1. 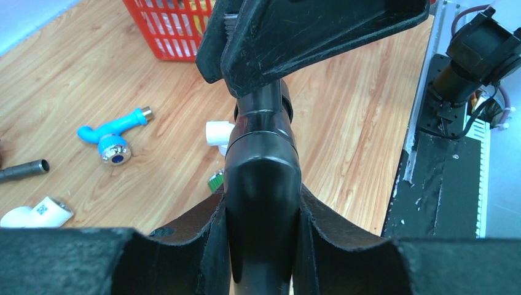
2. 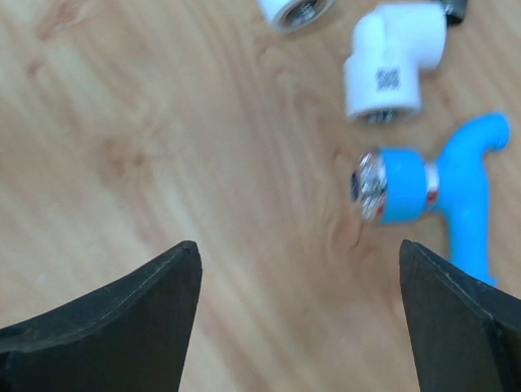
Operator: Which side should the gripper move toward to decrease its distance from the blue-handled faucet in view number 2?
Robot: Right
